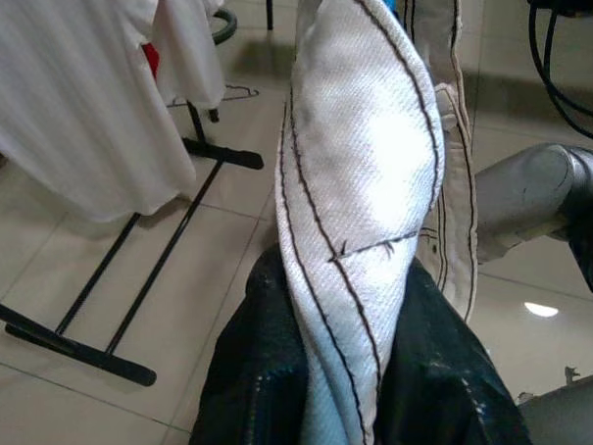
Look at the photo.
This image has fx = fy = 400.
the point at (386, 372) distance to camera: 0.057 meters
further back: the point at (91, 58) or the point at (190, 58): the point at (190, 58)
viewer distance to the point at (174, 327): 0.926 meters
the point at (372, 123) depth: 0.062 meters
